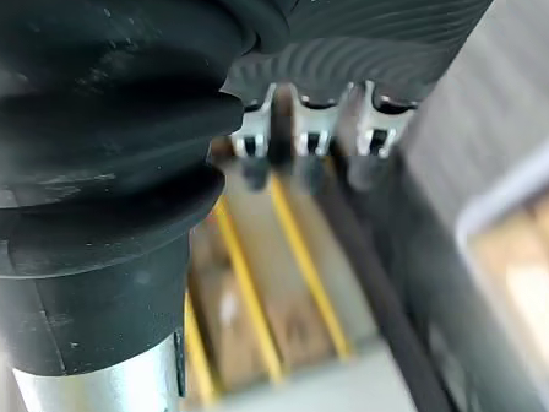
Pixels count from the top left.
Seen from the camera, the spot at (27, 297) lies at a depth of 6.0 centimetres.
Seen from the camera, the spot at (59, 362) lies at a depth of 6.7 centimetres.
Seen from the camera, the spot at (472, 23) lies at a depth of 9.0 centimetres.
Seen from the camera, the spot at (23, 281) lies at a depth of 5.8 centimetres.
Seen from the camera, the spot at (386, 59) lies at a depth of 9.2 centimetres.
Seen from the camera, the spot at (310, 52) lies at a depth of 8.8 centimetres.
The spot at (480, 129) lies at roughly 93.7 centimetres from the camera.
